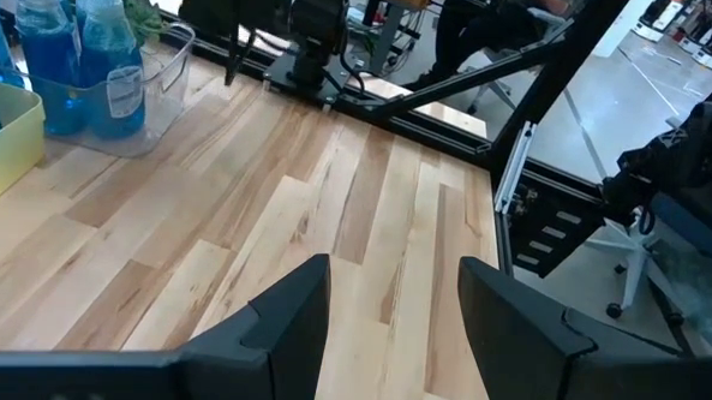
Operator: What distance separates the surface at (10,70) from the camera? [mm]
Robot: ~410 millimetres
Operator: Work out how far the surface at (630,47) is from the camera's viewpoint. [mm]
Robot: ~4604 millimetres
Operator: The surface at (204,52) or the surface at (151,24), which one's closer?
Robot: the surface at (151,24)
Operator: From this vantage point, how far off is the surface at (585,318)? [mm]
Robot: ~69 millimetres
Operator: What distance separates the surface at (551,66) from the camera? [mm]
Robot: ~552 millimetres
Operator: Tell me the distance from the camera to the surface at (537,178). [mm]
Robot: ~676 millimetres
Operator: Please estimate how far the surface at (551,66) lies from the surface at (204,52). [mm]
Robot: ~551 millimetres
